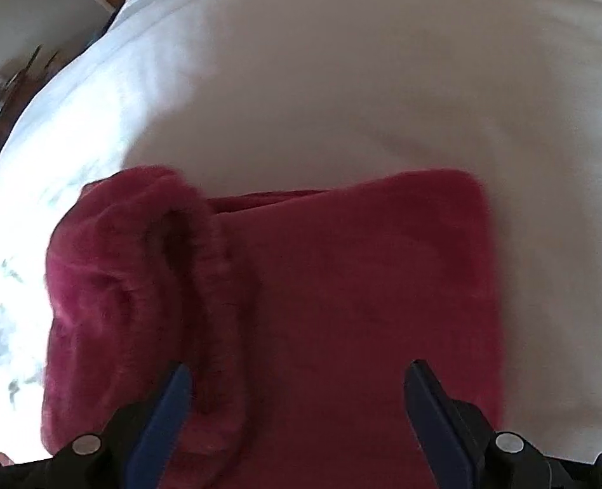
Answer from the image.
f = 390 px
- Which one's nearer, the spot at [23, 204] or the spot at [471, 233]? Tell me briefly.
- It looks like the spot at [471, 233] is nearer.
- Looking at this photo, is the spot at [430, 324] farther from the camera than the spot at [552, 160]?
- no
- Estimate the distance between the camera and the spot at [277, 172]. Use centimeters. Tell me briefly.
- 31.7 cm from the camera.
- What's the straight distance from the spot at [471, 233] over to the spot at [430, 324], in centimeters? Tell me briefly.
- About 5.4 cm.
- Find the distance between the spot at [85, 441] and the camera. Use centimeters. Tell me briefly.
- I'd say 7.2 cm.
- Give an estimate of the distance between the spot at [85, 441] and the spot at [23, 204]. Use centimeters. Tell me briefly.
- Straight line: 71.0 cm.
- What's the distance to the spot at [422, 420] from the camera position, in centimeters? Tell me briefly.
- 9.9 cm.
